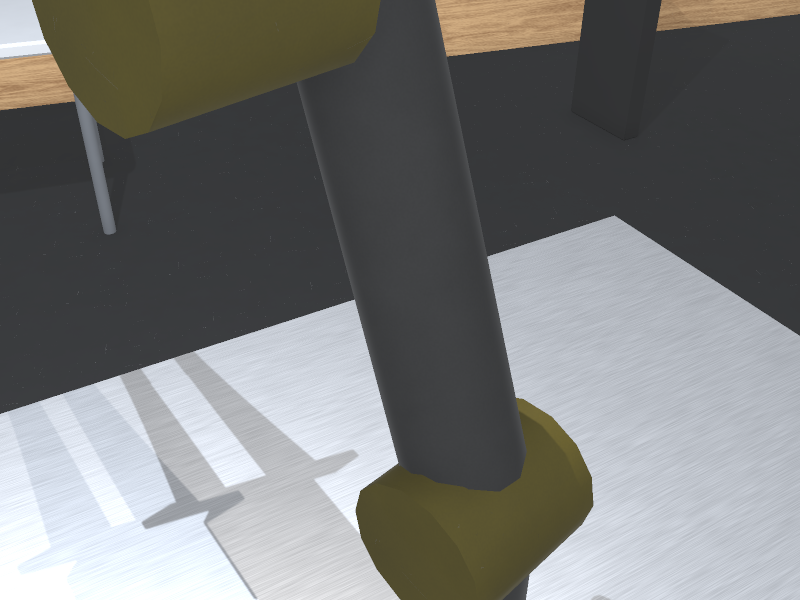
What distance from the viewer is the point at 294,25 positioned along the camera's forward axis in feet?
0.716

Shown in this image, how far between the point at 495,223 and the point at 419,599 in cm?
178.8

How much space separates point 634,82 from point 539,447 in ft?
7.220

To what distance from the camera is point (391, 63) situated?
0.842 ft

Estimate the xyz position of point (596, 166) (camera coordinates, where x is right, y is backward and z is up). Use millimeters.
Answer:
(520, -2327, 353)

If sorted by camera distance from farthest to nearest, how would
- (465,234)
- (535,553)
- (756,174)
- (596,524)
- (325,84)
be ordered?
(756,174)
(596,524)
(535,553)
(465,234)
(325,84)

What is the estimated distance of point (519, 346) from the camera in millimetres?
668

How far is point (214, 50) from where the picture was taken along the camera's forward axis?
0.205m

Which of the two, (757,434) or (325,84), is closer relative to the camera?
(325,84)

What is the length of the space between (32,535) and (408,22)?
0.407 metres

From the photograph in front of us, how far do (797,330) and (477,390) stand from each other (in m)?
1.640

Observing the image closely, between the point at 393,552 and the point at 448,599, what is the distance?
0.092 ft

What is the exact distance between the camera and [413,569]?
32.5 centimetres

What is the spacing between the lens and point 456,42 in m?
2.971

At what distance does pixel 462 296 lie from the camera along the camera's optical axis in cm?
28.7

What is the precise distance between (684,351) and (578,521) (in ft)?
1.175

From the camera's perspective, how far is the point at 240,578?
0.495 metres

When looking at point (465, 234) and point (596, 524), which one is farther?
point (596, 524)

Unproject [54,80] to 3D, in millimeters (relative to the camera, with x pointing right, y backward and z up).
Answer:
(-1023, -2605, 650)

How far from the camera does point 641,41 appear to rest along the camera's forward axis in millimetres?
2291

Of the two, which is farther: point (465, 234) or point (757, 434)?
point (757, 434)

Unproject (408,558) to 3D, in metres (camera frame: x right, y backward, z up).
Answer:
(0.003, -0.324, -0.095)

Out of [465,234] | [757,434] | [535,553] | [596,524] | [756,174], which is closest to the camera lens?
[465,234]
